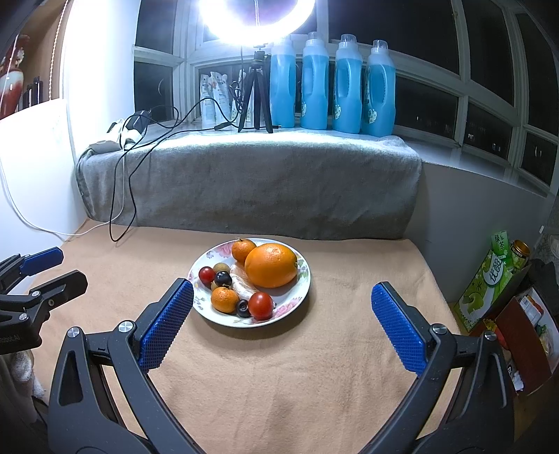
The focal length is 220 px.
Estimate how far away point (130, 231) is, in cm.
43.2
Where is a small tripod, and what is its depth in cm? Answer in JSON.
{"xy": [255, 79], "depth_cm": 41.2}
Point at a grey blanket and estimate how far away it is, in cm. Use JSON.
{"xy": [299, 183], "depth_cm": 36.7}
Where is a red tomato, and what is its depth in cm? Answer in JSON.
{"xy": [261, 305], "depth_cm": 23.5}
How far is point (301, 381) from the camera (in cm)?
18.5
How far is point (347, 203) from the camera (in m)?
0.374
